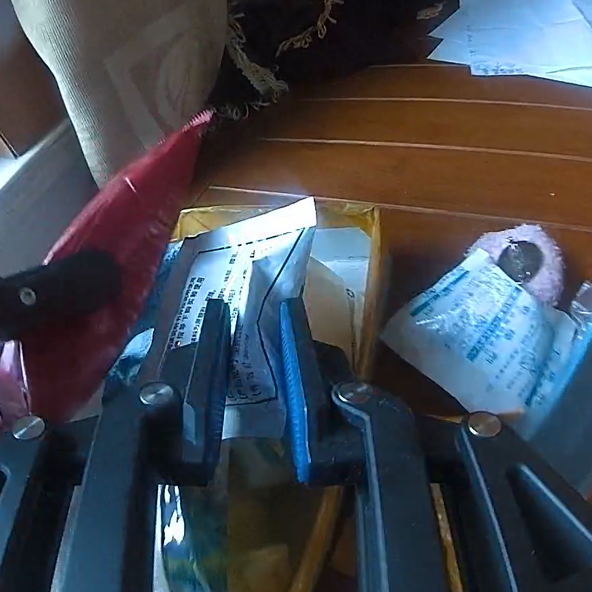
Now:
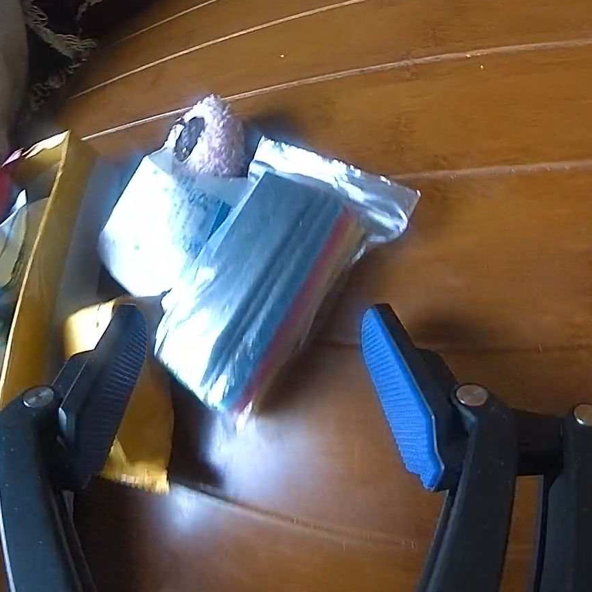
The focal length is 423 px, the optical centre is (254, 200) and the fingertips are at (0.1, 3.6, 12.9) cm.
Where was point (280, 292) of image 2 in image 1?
out of view
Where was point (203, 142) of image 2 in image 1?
[545, 272]
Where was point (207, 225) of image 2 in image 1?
[545, 350]
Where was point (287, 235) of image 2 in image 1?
out of view
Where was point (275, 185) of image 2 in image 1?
out of view
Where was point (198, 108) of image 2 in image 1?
[526, 234]
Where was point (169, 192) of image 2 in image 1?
[529, 313]
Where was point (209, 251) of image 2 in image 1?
[556, 376]
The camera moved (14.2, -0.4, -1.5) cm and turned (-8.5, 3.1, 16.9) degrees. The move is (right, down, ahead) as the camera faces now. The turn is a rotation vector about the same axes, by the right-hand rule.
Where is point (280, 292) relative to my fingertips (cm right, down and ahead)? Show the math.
Same point in image 1: out of view, so can't triangulate
Estimated depth ~ 13.2 cm
Right of the camera = (x - centre x) * depth / focal length = (280 - 254) * 13.2 / 423 = 0.8 cm
Down from the camera = (y - centre y) * depth / focal length = (292 - 200) * 13.2 / 423 = 2.9 cm
From the fingertips = (right, down, depth) - fingertips = (0.8, 2.9, 13.2) - (0.1, 3.6, 12.9) = (0.7, -0.7, 0.3) cm
Is that point where the fingertips would close? yes
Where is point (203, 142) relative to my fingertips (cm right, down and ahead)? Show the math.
Same point in image 1: (545, 272)
Lens distortion: too large to triangulate
Estimated depth ~ 17.7 cm
Right of the camera = (x - centre x) * depth / focal length = (203 - 254) * 17.7 / 423 = -2.1 cm
Down from the camera = (y - centre y) * depth / focal length = (142 - 200) * 17.7 / 423 = -2.4 cm
From the fingertips = (right, down, depth) - fingertips = (-2.1, -2.4, 17.7) - (0.1, 3.6, 12.9) = (-2.2, -6.0, 4.8) cm
Is that point where the fingertips would close? no
